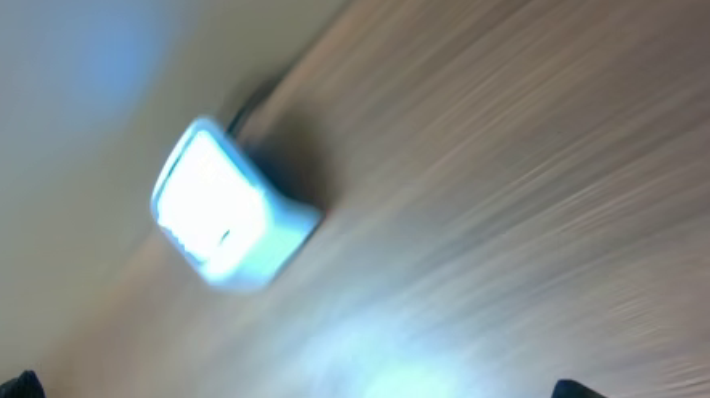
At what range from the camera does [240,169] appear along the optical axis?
425 millimetres

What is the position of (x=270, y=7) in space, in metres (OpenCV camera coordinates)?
(-0.070, -0.158, 0.428)

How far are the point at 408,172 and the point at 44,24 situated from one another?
0.939 feet

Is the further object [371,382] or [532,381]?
[371,382]

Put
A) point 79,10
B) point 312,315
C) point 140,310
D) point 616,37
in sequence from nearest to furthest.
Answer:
1. point 616,37
2. point 79,10
3. point 312,315
4. point 140,310

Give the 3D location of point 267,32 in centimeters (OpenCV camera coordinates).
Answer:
(-7.7, -14.5, 45.1)

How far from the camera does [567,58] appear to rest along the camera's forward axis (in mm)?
343

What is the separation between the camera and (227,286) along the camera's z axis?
53.3 centimetres

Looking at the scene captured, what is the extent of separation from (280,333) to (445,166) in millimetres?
220

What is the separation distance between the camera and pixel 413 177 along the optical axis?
0.40 metres

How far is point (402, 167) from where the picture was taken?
41.1 centimetres

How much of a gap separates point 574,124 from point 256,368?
1.143 feet

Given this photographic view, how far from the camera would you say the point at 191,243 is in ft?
1.51

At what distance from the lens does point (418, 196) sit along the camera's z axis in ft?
1.31

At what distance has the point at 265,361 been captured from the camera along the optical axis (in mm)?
487

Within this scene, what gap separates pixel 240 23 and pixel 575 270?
0.31 meters

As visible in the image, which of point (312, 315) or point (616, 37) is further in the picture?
point (312, 315)

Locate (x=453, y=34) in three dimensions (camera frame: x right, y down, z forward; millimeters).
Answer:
(71, -120, 393)

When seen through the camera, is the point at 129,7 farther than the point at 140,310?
No

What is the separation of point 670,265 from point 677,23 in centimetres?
13.3

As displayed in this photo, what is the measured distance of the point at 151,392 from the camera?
0.61m

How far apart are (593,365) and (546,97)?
16.6 cm

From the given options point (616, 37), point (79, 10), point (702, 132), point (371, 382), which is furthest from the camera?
point (371, 382)
